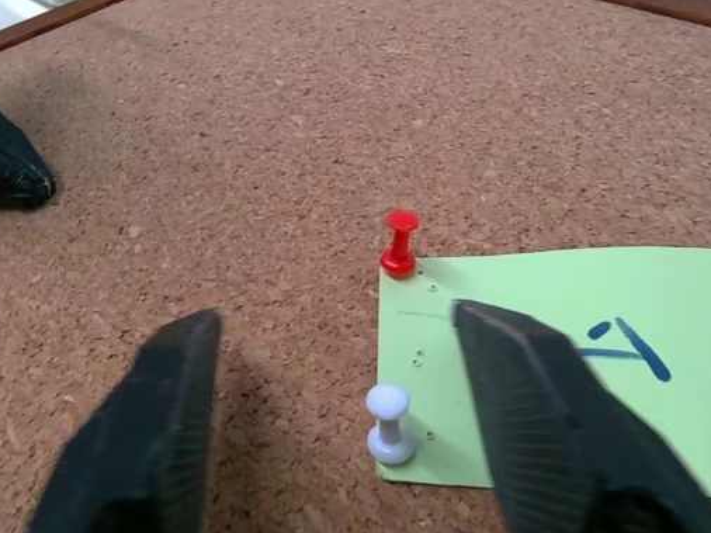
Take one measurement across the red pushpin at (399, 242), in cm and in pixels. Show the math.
Actual size ≈ 1.5 cm
Endpoints: (396, 278), (402, 210)
Apparent size = √((402 - 396)² + (278 - 210)²) = 68 px
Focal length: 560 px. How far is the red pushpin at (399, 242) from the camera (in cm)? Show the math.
Distance from the camera = focal length × actual size / apparent size = 560 × 1.5 / 68 = 12.4 cm
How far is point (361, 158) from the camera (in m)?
0.152
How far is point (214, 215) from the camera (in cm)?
14.4
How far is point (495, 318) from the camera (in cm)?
9.6
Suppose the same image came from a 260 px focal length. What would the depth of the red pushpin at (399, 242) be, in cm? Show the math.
Distance from the camera = focal length × actual size / apparent size = 260 × 1.5 / 68 = 5.7 cm
